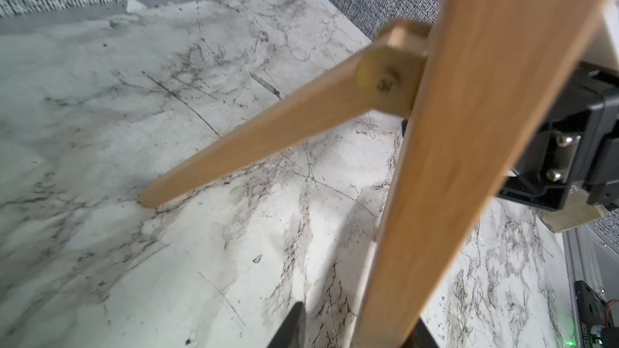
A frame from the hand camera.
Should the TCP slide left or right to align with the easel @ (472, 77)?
right
